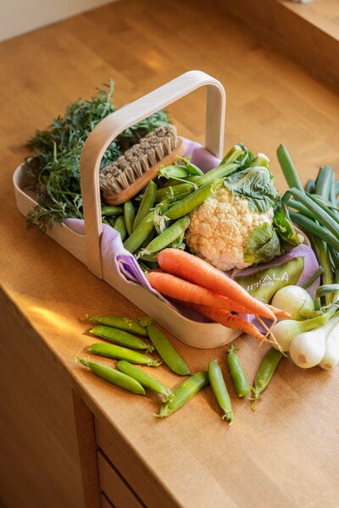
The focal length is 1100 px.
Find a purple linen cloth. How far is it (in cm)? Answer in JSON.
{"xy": [138, 276], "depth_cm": 134.7}
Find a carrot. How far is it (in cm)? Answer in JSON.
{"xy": [210, 279], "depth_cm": 131.4}
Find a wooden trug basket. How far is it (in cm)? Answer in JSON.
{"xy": [92, 202], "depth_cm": 132.5}
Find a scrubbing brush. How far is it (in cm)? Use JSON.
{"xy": [140, 164], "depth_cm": 143.7}
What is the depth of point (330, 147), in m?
1.663
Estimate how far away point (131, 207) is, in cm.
143.7
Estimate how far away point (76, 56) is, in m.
1.859
